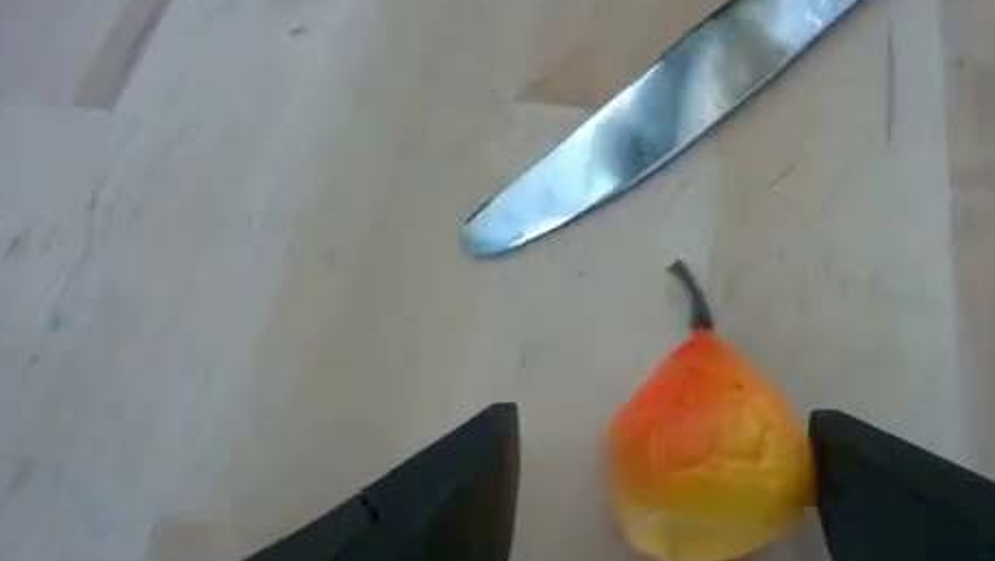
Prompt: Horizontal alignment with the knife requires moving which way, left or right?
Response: Right.

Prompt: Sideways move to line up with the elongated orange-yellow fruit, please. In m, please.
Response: Right: 0.004 m.

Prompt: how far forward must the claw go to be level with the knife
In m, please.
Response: 0.061 m.

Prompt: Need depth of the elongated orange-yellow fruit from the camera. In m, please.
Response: 0.090 m.

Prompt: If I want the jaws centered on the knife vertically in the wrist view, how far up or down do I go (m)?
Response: Up: 0.052 m.

